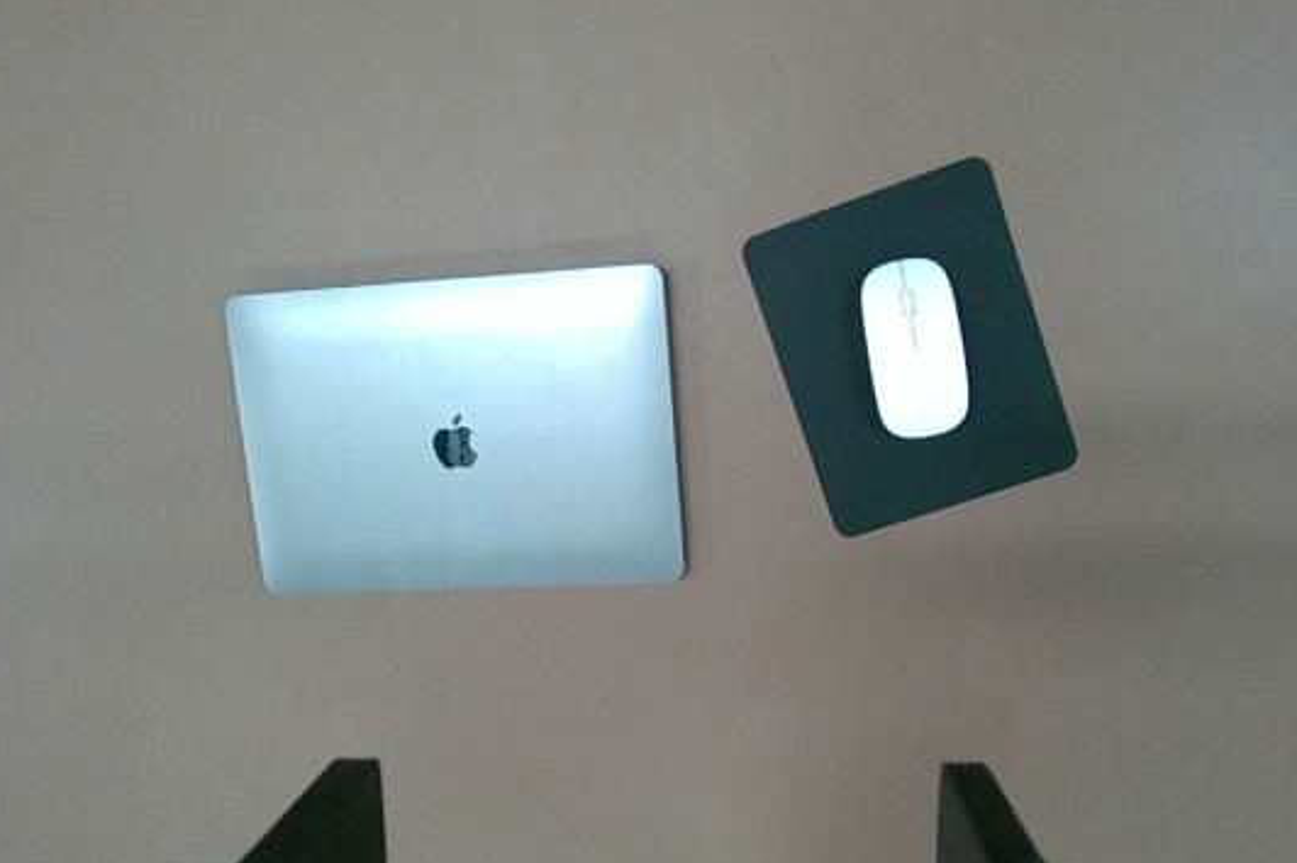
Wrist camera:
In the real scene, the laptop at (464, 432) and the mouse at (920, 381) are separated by 0.30 m, point to point.
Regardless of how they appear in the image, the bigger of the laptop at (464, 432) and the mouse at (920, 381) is the laptop.
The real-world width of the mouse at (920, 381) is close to 0.06 m.
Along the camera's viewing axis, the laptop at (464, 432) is 0.64 m out.
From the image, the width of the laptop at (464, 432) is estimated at 0.21 m.
